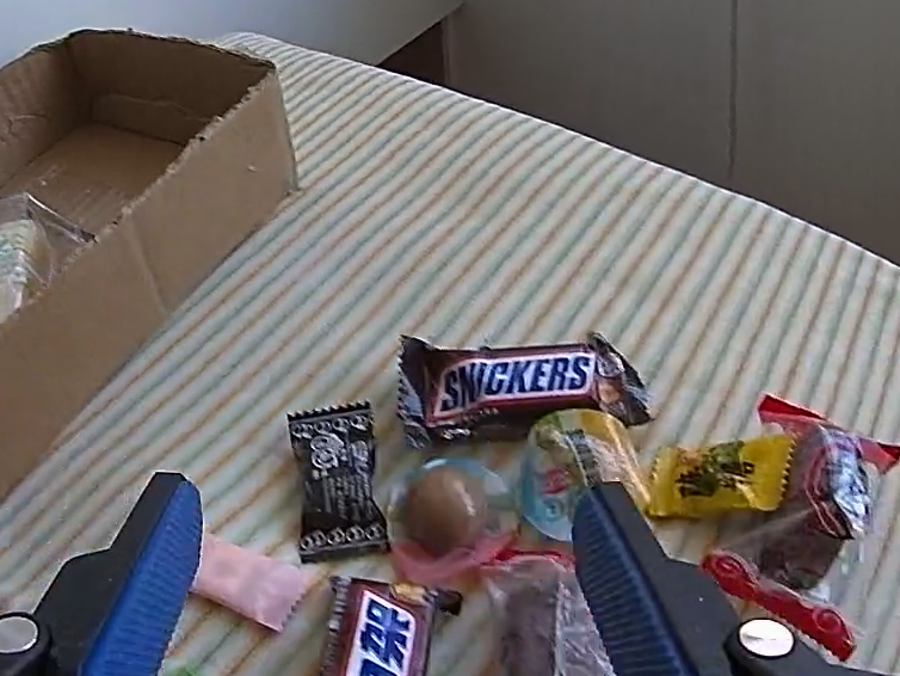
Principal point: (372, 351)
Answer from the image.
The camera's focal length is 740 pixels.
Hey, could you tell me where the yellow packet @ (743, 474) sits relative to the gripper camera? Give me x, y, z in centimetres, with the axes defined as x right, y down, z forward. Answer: (11.0, 5.2, 20.1)
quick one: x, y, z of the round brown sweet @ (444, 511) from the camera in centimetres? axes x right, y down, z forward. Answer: (1.9, 6.2, 21.1)
